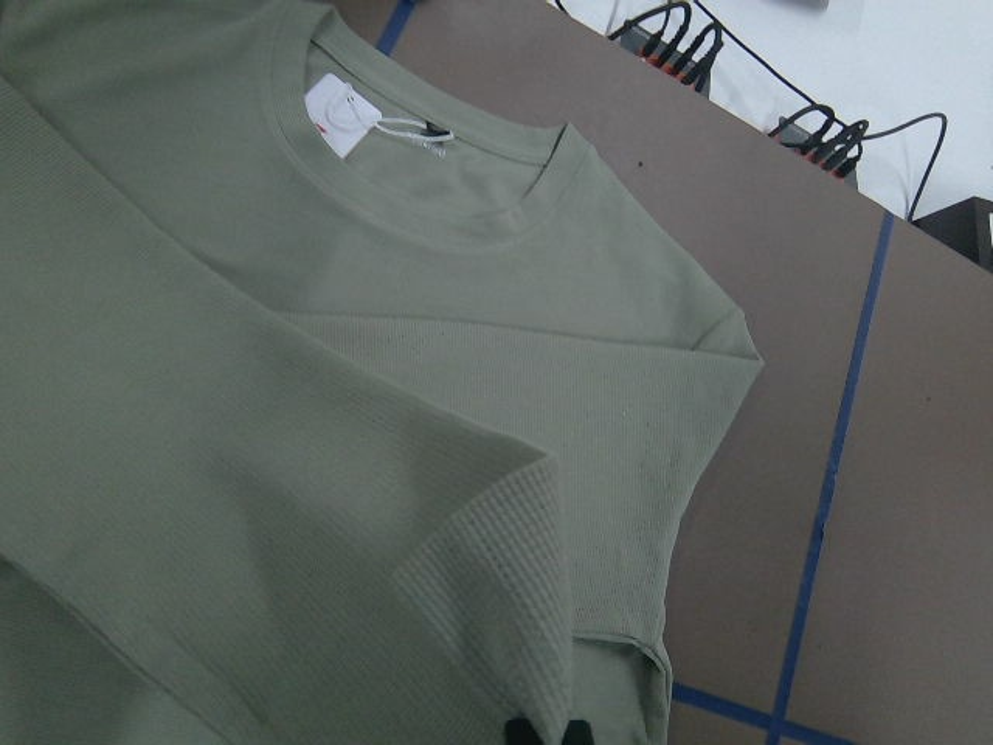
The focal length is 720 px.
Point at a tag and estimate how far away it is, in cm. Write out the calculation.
Pixel: (339, 112)
Endpoints: (312, 87), (363, 137)
Size in the image = √((363 − 312)² + (137 − 87)²) = 71 px
Real size ≈ 4.1 cm
Distance = focal length × real size / size in the image = 720 × 4.1 / 71 = 41.6 cm
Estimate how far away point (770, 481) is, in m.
0.495
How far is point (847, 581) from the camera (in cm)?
50.4
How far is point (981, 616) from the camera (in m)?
0.543
